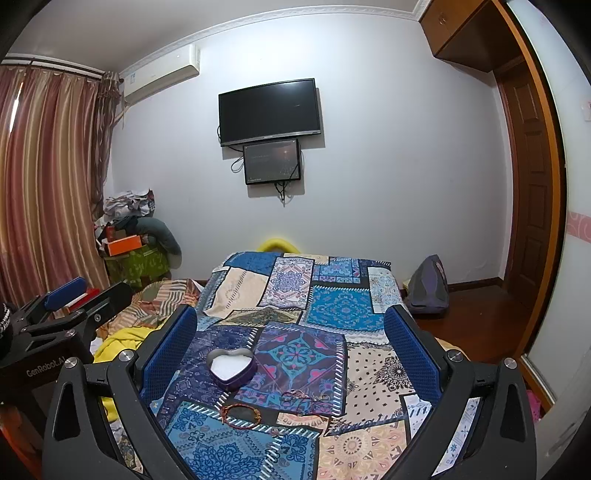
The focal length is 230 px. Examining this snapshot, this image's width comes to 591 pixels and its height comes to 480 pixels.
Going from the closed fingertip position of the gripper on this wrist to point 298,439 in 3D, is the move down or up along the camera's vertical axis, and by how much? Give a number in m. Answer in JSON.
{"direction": "down", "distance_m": 0.258}

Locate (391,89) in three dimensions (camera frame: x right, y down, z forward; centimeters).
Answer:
(76.5, -114.8, 128.0)

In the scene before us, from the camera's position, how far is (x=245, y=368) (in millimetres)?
379

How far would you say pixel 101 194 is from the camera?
1.66m

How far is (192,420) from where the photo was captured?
272 millimetres

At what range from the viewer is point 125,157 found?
5.655 feet

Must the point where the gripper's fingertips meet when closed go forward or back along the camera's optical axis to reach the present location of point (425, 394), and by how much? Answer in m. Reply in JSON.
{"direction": "back", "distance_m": 0.061}

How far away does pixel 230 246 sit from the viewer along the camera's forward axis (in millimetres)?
1785

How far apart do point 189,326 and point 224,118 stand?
171.6cm

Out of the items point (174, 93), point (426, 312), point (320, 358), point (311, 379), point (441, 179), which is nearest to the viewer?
point (311, 379)

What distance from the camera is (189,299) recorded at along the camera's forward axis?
1.12 meters

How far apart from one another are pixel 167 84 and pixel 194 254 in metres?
1.62

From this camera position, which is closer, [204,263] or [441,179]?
[441,179]

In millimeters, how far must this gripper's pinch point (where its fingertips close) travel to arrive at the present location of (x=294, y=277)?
785

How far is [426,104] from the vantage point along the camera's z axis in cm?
125.6

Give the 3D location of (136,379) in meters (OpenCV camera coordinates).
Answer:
(-0.059, 0.053, 0.063)

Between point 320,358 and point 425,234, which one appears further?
point 425,234

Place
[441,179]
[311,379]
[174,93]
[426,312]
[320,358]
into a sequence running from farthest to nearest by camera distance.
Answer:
[174,93] → [441,179] → [426,312] → [320,358] → [311,379]

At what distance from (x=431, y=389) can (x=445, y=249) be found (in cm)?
189.2

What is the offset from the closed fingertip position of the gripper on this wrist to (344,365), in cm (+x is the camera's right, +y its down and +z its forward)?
(11.2, 20.6, 27.4)

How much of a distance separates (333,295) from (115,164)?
238.9cm

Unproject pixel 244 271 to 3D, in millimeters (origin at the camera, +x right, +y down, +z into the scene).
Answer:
(-179, 113, 923)

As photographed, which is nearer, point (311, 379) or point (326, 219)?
point (311, 379)

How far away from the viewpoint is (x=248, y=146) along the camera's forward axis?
4.885 ft

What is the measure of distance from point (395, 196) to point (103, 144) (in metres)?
2.70

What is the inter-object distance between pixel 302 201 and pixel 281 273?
2.642 feet

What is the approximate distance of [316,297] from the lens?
0.81 meters
